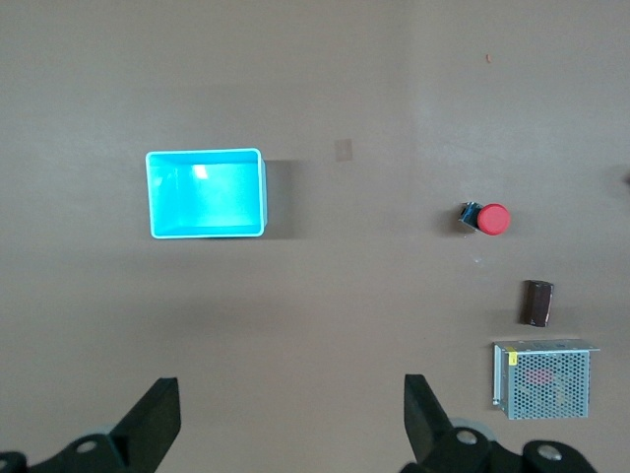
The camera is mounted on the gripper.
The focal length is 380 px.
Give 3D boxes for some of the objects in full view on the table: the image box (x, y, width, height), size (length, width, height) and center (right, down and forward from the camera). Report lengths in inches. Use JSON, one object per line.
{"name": "metal power supply", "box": [493, 339, 105, 81], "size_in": [5.0, 4.2, 1.4], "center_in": [12.7, 7.9, 21.1]}
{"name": "black cylindrical capacitor", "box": [523, 280, 30, 47], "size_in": [2.5, 1.1, 0.8], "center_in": [12.4, 3.7, 21.0]}
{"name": "blue plastic bin", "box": [146, 149, 121, 89], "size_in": [5.9, 4.4, 2.4], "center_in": [-5.3, -2.2, 20.2]}

